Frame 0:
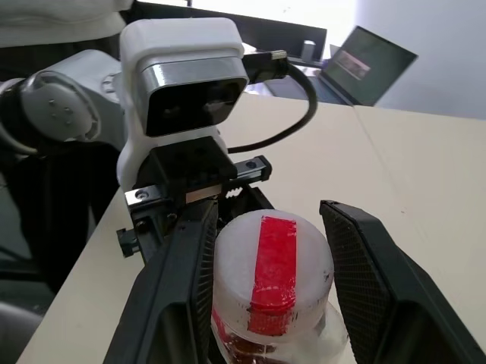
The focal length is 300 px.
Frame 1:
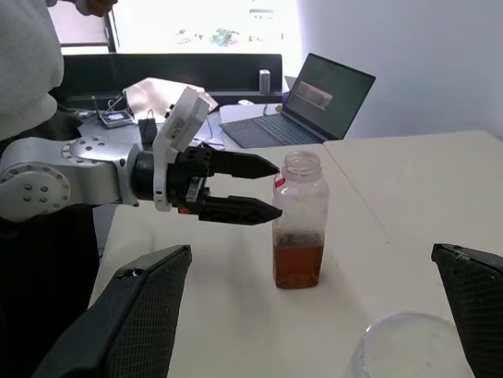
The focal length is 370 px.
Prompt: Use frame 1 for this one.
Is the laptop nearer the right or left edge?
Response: right

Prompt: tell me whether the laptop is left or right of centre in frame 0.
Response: right

